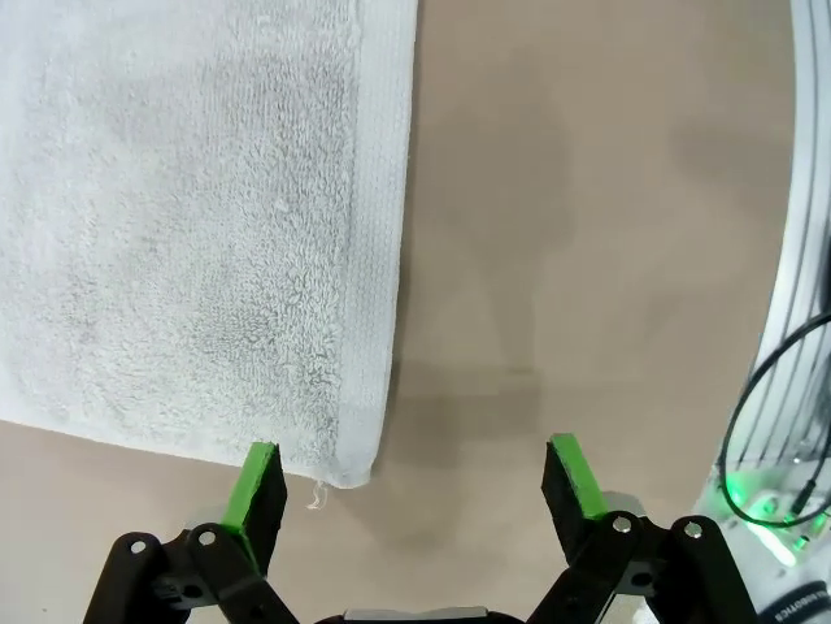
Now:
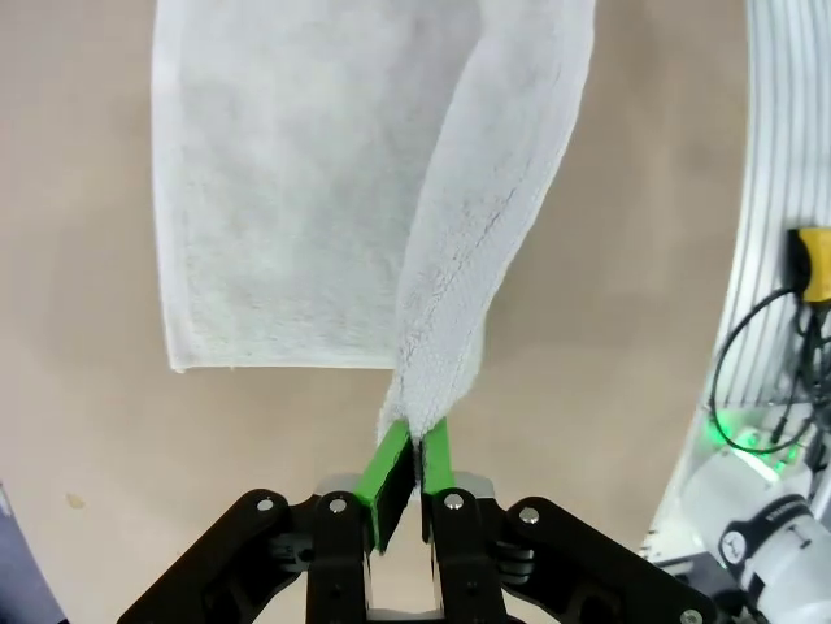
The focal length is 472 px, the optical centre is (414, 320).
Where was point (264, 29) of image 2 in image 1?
out of view
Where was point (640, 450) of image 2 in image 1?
hidden
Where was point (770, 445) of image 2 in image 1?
[791, 516]
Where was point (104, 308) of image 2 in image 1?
out of view
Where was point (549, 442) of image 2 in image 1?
[442, 570]
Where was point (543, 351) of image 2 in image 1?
[415, 449]
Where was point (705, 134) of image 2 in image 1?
[719, 67]
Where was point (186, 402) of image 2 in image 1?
out of view
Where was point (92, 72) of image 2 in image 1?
out of view
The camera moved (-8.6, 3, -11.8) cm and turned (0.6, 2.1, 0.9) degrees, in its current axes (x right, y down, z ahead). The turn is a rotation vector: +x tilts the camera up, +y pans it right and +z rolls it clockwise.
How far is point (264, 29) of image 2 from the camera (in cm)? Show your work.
Same point in image 1: out of view, so can't triangulate
Depth ~ 22.0 cm
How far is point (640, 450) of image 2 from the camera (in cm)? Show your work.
Same point in image 1: hidden, so can't triangulate
Depth ~ 31.7 cm
